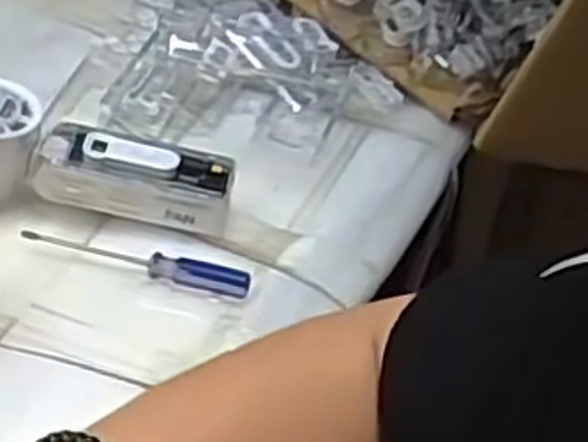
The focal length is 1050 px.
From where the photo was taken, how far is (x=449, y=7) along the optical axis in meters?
0.764

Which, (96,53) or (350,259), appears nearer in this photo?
(350,259)

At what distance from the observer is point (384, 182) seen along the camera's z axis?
0.639m

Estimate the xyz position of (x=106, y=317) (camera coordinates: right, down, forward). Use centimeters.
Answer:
(-9.3, 4.8, 51.7)

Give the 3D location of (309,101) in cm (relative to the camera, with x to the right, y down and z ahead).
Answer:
(1.0, -7.9, 69.7)

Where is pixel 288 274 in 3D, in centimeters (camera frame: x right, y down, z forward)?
(-0.3, 2.9, 56.0)

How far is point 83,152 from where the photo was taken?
1.865 ft

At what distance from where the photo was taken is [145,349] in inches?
19.70

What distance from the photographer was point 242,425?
366 millimetres

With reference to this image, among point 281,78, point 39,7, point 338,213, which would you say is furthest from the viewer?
point 39,7

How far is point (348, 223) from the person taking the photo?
0.602 m

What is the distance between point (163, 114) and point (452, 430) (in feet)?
1.195

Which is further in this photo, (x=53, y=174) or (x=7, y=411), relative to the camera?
(x=53, y=174)

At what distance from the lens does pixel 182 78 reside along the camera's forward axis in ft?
2.260

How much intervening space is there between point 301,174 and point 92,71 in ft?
0.579

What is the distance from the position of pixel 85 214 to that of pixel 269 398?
231mm

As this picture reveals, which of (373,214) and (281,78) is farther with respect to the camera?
(281,78)

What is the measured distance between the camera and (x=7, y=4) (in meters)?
0.797

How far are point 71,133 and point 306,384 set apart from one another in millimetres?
260

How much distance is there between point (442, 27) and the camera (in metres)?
0.753

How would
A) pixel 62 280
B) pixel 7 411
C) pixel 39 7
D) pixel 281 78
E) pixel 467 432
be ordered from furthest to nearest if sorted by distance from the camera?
pixel 39 7
pixel 281 78
pixel 62 280
pixel 7 411
pixel 467 432

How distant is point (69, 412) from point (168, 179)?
6.13 inches
